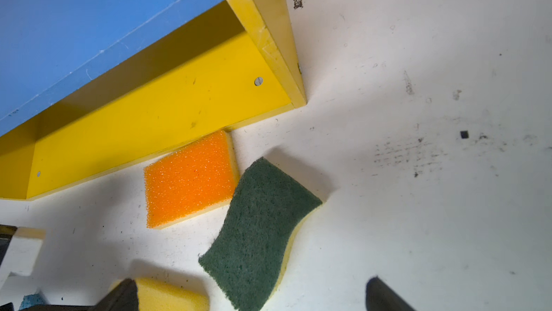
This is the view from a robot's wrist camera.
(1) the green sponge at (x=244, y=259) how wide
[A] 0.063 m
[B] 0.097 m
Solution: [A]
